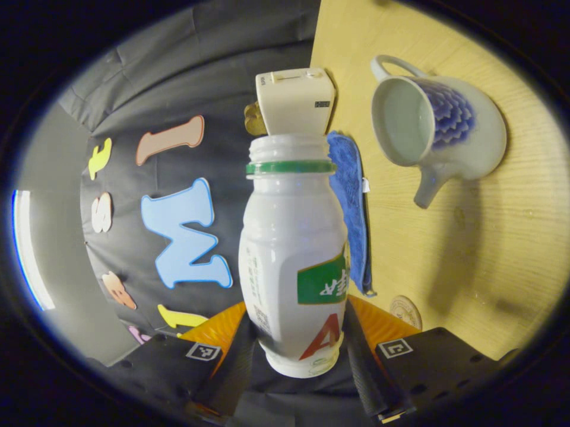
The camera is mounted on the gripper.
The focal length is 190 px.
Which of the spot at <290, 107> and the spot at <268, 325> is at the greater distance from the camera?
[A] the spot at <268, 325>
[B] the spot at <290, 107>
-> [B]
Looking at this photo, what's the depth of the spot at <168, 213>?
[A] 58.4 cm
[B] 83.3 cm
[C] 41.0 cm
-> [A]
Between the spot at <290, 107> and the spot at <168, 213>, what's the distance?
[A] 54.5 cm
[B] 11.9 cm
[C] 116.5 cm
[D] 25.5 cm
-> [A]
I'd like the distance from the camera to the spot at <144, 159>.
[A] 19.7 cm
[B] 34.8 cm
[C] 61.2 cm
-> [C]
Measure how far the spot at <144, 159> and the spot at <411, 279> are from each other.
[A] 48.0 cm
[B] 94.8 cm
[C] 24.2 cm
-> [B]
